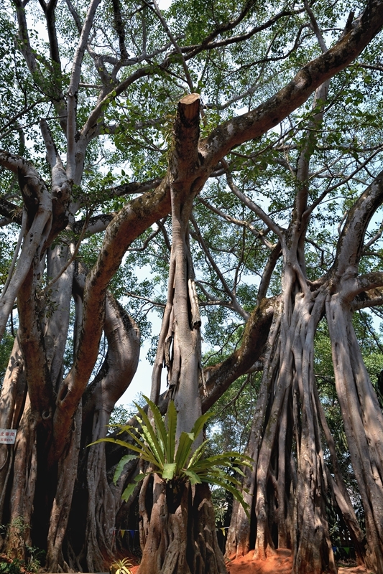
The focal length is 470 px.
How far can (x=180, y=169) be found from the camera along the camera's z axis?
432cm

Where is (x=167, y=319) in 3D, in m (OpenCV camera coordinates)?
(-0.22, 0.30, 4.32)

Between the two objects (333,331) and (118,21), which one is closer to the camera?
(333,331)

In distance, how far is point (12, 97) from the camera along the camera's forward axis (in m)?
6.65

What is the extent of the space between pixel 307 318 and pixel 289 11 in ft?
15.3

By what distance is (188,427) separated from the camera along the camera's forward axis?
12.0 feet

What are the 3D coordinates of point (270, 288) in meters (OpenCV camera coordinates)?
(2.11, 0.03, 12.45)

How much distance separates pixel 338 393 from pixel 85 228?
144 inches

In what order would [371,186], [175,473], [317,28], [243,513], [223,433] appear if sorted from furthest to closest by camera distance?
[223,433] > [317,28] > [371,186] > [243,513] > [175,473]

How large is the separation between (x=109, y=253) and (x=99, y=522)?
166 inches

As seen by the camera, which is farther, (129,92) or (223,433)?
(223,433)

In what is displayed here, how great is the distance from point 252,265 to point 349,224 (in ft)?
16.3

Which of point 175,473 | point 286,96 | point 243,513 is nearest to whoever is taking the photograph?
point 175,473

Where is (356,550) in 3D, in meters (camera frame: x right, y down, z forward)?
(1.70, 2.72, 4.80)

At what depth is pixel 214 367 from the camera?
8305 mm

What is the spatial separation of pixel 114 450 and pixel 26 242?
441cm

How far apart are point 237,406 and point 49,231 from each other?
828 centimetres

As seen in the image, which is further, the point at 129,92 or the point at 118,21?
the point at 129,92

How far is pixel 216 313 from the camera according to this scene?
1159 cm

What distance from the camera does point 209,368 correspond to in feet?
27.7

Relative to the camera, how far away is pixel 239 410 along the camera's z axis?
13.6 meters

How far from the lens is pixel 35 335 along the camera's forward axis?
18.8 feet

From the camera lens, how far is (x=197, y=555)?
326 cm
